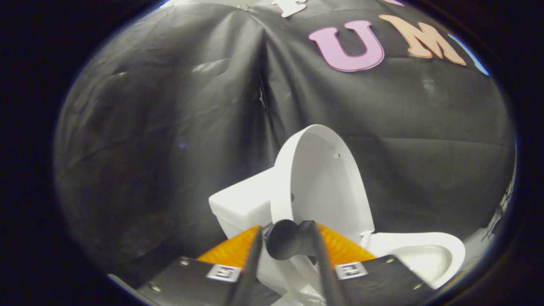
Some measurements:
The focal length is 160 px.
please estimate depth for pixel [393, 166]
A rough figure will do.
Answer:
20 inches
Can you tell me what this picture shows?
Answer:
A gripper with orange-padded fingers is in front of a white plastic object that looks like a small toilet with its lid up, against black sheeting with colourful letters on it.
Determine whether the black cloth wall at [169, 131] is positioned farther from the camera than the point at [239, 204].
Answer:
yes
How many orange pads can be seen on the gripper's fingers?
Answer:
Two orange pads.
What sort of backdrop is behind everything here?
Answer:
It is a wrinkled black sheet of cloth or plastic.
